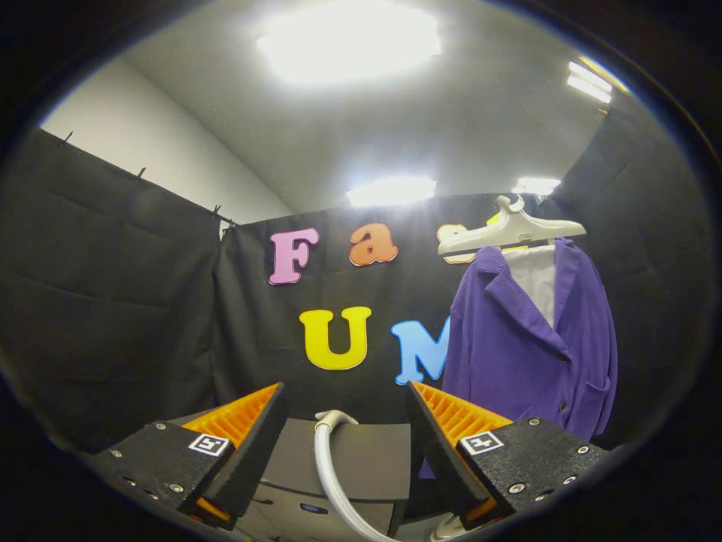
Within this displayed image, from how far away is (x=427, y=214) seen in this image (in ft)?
4.014

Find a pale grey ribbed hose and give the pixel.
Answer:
(330, 474)

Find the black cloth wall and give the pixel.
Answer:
(106, 301)

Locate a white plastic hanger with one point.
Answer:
(511, 229)

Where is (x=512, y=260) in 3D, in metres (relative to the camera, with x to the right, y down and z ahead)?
(0.332, -0.031, 0.467)

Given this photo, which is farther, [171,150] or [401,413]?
[171,150]

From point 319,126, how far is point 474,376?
2361mm

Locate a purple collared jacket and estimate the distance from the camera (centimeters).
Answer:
(527, 346), 38.1 centimeters

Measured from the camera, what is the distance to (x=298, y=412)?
0.923 m

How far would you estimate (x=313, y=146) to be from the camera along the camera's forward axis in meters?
2.137

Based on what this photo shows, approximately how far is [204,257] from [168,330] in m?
0.521

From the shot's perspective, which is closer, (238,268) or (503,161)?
(238,268)

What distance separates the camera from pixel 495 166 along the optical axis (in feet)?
8.055

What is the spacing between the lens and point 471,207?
1.195m

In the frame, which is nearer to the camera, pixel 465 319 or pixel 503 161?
pixel 465 319

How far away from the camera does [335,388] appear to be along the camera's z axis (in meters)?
0.973

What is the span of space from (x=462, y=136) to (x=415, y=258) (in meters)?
1.944

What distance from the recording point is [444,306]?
39.77 inches

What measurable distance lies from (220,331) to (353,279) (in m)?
0.746

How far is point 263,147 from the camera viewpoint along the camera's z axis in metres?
2.022

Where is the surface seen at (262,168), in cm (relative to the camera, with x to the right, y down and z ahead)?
(-105.3, -129.8, 234.0)
